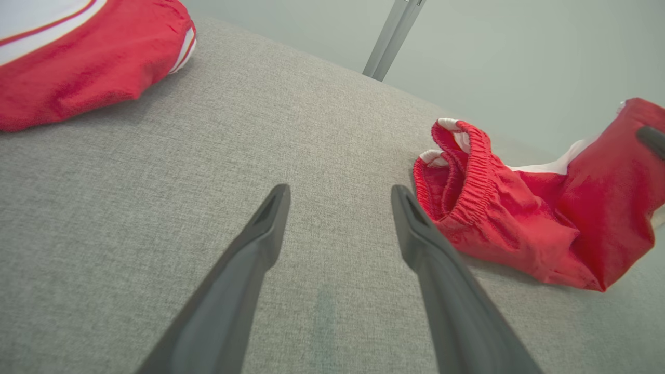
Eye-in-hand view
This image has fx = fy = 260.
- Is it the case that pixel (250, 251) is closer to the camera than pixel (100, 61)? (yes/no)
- Yes
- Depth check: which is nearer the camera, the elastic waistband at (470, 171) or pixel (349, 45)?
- The elastic waistband at (470, 171)
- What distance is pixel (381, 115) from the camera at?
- About 30.4 cm
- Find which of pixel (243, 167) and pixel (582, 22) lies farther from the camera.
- Pixel (582, 22)
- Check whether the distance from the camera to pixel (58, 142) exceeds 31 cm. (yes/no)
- No
